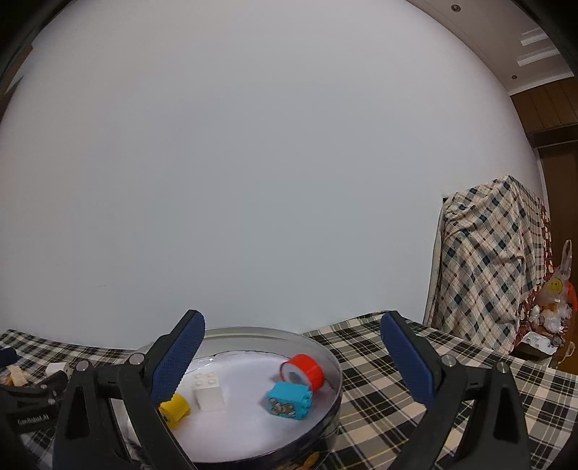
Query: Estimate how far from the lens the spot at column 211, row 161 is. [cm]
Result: 38.0 cm
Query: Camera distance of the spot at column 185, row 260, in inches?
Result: 14.9 in
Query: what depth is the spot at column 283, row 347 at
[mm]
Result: 317 mm
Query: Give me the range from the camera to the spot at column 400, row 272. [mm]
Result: 518 mm
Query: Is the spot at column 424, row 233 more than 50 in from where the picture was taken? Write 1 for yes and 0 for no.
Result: 0
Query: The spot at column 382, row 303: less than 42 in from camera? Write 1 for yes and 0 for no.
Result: 1
